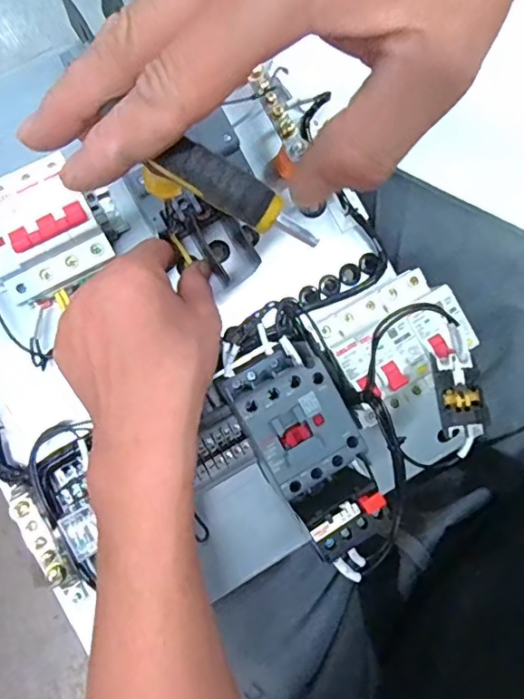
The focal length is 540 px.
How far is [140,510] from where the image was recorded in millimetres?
257

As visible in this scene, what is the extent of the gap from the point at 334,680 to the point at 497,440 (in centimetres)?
20.9

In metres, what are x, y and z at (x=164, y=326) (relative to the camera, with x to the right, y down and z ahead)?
(-0.052, -0.012, 0.284)

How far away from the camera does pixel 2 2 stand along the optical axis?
42.6cm

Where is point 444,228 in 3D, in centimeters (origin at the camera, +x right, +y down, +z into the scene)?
(14.3, -9.5, 42.8)

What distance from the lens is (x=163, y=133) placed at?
0.167m

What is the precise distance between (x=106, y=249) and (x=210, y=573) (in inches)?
9.41

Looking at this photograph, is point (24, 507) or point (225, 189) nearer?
point (225, 189)

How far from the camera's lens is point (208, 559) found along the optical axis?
0.398m

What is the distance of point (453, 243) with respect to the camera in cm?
42.9

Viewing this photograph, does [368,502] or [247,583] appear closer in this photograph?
[368,502]

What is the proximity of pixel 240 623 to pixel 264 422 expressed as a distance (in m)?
0.177

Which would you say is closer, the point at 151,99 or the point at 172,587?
the point at 151,99

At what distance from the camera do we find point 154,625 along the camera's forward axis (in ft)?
0.814

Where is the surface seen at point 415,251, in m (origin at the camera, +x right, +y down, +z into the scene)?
(0.125, -0.080, 0.444)

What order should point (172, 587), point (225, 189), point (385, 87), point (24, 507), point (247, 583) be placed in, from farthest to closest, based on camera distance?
1. point (247, 583)
2. point (24, 507)
3. point (172, 587)
4. point (225, 189)
5. point (385, 87)

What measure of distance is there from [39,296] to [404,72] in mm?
272

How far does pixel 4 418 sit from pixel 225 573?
191 mm

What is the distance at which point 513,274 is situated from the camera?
42.1 centimetres

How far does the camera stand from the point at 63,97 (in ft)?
0.607

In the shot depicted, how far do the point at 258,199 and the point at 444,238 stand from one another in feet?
0.917

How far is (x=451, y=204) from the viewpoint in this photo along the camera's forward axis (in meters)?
0.424

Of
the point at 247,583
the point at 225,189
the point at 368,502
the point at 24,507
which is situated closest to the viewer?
the point at 225,189
